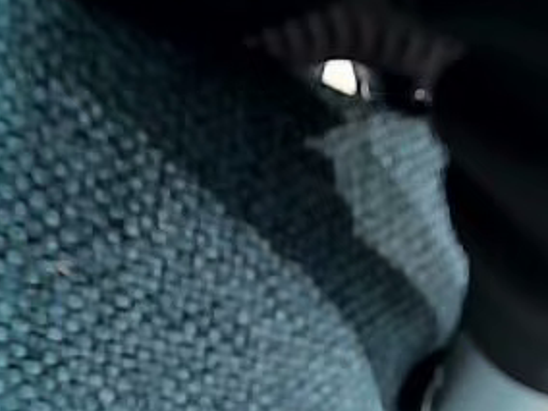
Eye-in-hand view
From this vantage point, how far off is point (49, 4)? Use cm. Number only.
8.4
From this vantage point, how far off is point (49, 228)? Use cm. Number only.
8.5
From this vantage point, how far off is point (184, 303)? Use cm. Number only.
8.5
From this vantage point, how far off is point (535, 373)? Use cm. Number only.
7.8
From this vantage point, how far off is point (363, 377)? Use cm. Number only.
9.5
From this vantage point, how far off is point (203, 365)? Use cm. Number only.
8.4
Point (539, 176) and point (203, 365): distance? Use cm. Number only.
5.0
Range to point (539, 176)? Use cm. Number only.
6.2
